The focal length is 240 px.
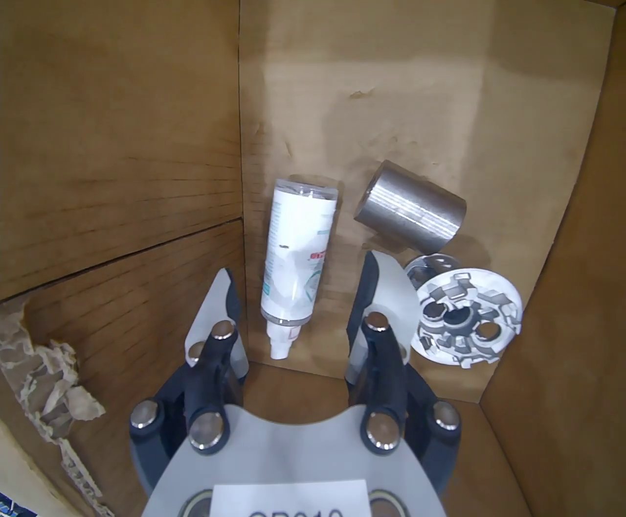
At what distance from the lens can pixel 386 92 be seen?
13.7cm

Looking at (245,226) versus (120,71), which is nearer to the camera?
(120,71)

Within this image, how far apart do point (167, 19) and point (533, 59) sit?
189mm

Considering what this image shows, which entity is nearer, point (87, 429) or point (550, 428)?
point (87, 429)

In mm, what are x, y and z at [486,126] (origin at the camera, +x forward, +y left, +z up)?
(131, -107, 80)

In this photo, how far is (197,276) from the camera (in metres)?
0.141

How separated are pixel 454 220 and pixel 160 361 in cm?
16.6

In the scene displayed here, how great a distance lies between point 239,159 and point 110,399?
15.2cm

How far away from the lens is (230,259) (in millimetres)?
176

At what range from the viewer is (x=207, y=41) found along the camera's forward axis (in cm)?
11.5

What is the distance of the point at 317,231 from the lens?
0.145 metres

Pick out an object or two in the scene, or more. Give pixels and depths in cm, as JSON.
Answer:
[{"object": "white tube", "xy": [296, 259], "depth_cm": 15.1}, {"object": "box", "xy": [122, 122], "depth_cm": 8.2}, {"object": "toothed metal disc", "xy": [464, 319], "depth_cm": 14.0}, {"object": "metal cylinder", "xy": [410, 215], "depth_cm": 12.0}]

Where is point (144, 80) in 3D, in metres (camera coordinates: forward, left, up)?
(0.086, 0.065, 0.071)

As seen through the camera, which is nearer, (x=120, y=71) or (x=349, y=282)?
(x=120, y=71)

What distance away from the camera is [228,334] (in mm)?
86

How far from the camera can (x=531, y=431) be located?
0.444ft

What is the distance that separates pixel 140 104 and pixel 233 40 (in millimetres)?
91

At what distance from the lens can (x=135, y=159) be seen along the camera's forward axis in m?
0.090
